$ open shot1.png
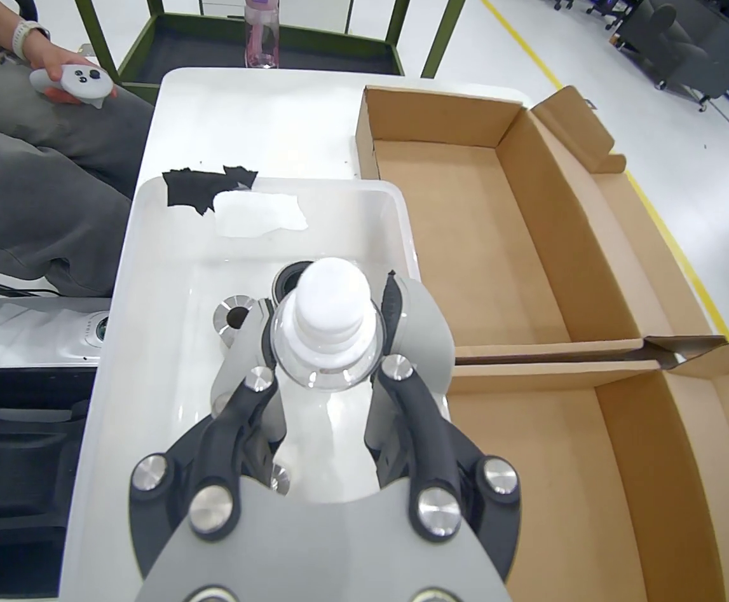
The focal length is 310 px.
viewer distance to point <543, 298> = 34.9 centimeters
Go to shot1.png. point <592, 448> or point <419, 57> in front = Point <592, 448>
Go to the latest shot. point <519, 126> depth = 40.5 centimeters
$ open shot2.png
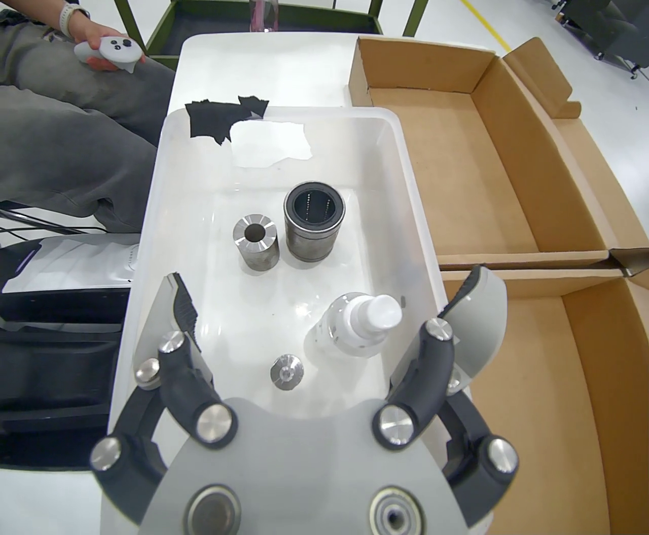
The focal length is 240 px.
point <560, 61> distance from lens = 179.6 centimeters
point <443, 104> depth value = 36.6 centimeters
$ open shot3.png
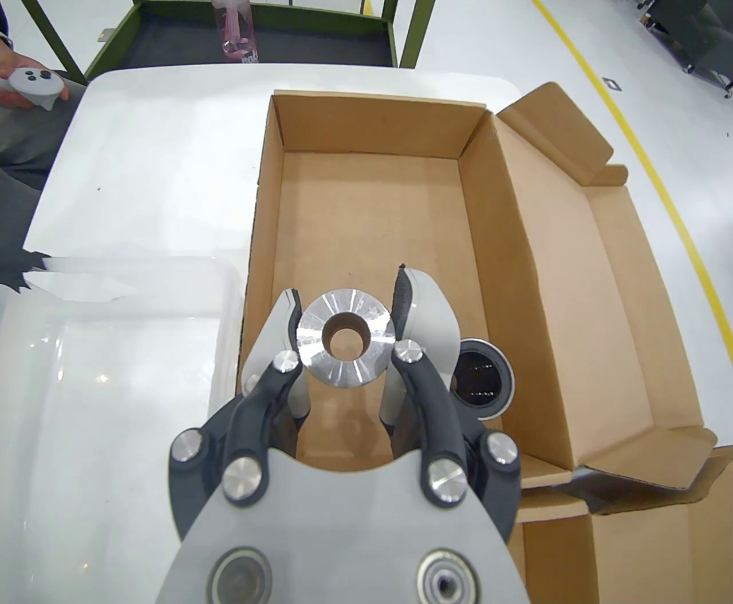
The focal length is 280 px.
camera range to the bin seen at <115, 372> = 22.5 centimeters
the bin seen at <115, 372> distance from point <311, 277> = 18.5 centimeters
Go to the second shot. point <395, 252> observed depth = 20.8 centimeters
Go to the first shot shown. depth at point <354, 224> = 28.1 centimeters
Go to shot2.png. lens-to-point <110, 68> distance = 41.1 centimeters
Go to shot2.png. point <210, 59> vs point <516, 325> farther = Point <210, 59>
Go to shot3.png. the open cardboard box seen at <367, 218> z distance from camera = 28.7 centimeters
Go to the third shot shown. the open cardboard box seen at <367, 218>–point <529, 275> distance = 16.0 centimeters
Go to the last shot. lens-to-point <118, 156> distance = 29.5 centimeters
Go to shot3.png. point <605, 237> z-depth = 33.4 centimeters
